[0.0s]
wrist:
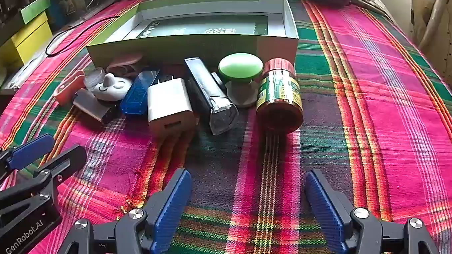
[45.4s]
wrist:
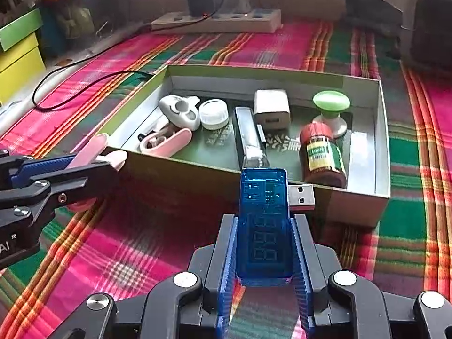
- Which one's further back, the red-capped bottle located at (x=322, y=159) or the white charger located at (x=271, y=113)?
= white charger
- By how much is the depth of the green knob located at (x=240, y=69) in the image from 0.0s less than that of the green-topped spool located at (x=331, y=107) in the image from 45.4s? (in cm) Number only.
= 9.5
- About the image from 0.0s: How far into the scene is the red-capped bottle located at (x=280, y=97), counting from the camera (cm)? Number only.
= 12.6
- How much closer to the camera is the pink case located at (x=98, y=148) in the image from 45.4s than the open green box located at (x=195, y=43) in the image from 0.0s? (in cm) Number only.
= 2.9
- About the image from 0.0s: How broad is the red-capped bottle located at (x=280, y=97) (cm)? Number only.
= 2.9
